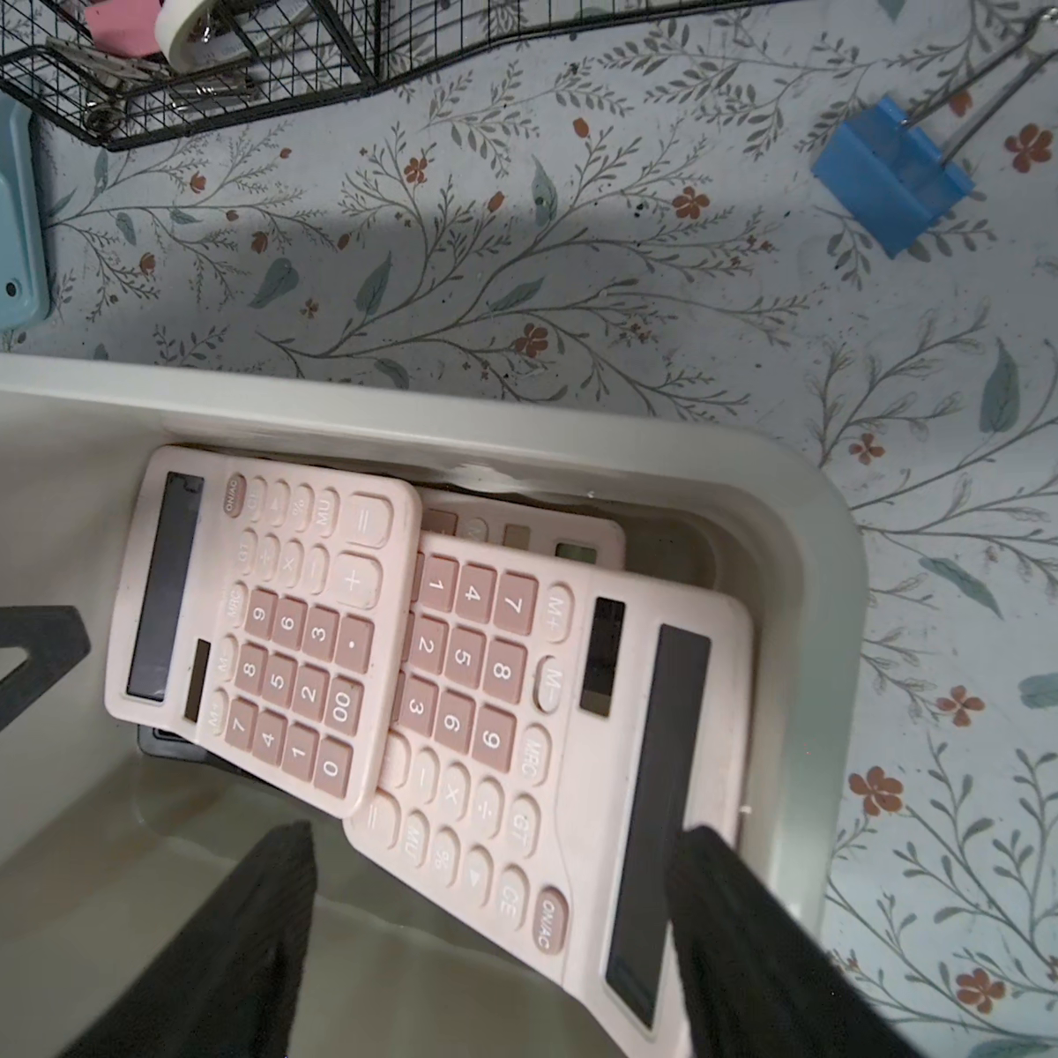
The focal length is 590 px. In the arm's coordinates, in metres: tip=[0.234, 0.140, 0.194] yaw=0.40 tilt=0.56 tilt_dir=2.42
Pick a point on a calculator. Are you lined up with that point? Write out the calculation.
Calculator: at (571, 699)
Going straight down, the gripper lands at: (574, 708)
Offset right in the picture: about -0.001 m
Offset up in the picture: about 0.002 m
Picture right, in the arm's axes = (cos(yaw), sin(yaw)) = (cos(0.40), sin(0.40)) = (0.921, 0.389)
Picture up, in the arm's axes = (-sin(yaw), cos(yaw)) = (-0.389, 0.921)
Move = offset right * picture right + offset up * picture up = -0.001 * (0.921, 0.389) + 0.002 * (-0.389, 0.921) = (-0.002, 0.001) m
Goal = tip + move = (0.234, 0.140) + (-0.002, 0.001) = (0.232, 0.141) m
Distance to move = sqrt((-0.002)^2 + 0.001^2) = 0.002 m
Lined up (within 0.02 m)? 0.002 < 0.02, so yes
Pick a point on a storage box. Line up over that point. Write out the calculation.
Storage box: at (13, 905)
Going straight down, the gripper lands at: (574, 708)
Offset right in the picture: about -0.220 m
Offset up in the picture: about -0.088 m
Picture right, in the arm's axes = (cos(yaw), sin(yaw)) = (cos(0.40), sin(0.40)) = (0.921, 0.389)
Picture up, in the arm's axes = (-sin(yaw), cos(yaw)) = (-0.389, 0.921)
Move = offset right * picture right + offset up * picture up = -0.220 * (0.921, 0.389) + (-0.088) * (-0.389, 0.921) = (-0.168, -0.167) m
Goal = tip + move = (0.234, 0.140) + (-0.168, -0.167) = (0.066, -0.027) m
Distance to move = sqrt((-0.168)^2 + (-0.167)^2) = 0.237 m
Lined up to begin with (within 0.02 m)? 0.237 >= 0.02, so no
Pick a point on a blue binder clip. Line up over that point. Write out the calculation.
Blue binder clip: at (901, 182)
Going straight down, the gripper lands at: (574, 708)
Offset right in the picture: about 0.115 m
Offset up in the picture: about 0.177 m
Picture right, in the arm's axes = (cos(yaw), sin(yaw)) = (cos(0.40), sin(0.40)) = (0.921, 0.389)
Picture up, in the arm's axes = (-sin(yaw), cos(yaw)) = (-0.389, 0.921)
Move = offset right * picture right + offset up * picture up = 0.115 * (0.921, 0.389) + 0.177 * (-0.389, 0.921) = (0.037, 0.208) m
Goal = tip + move = (0.234, 0.140) + (0.037, 0.208) = (0.271, 0.348) m
Distance to move = sqrt(0.037^2 + 0.208^2) = 0.211 m
Lined up to begin with (within 0.02 m)? 0.211 >= 0.02, so no
